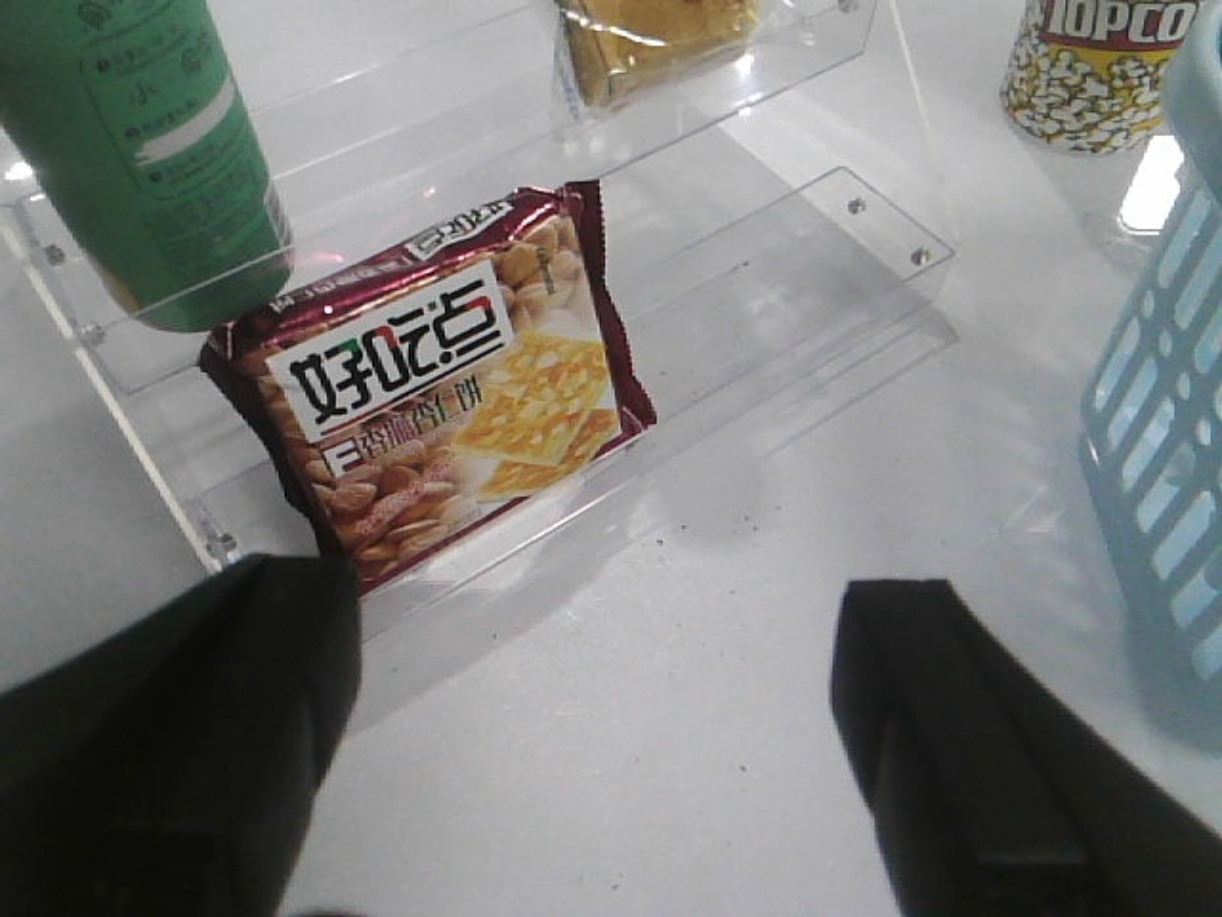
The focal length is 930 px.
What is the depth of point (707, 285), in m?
0.48
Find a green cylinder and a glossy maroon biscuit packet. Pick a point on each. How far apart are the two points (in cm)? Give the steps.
Green cylinder: at (144, 144), depth ≈ 26.8 cm
Glossy maroon biscuit packet: at (430, 373), depth ≈ 32.4 cm
Offset across the image ≈ 9.4 cm
Depth offset = 32.4 − 26.8 = 5.6 cm
Distance = √(offset across the image² + depth offset²) = √(9.4² + 5.6²) = 10.9 cm
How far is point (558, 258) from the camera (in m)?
0.33
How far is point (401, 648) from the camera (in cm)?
36.8
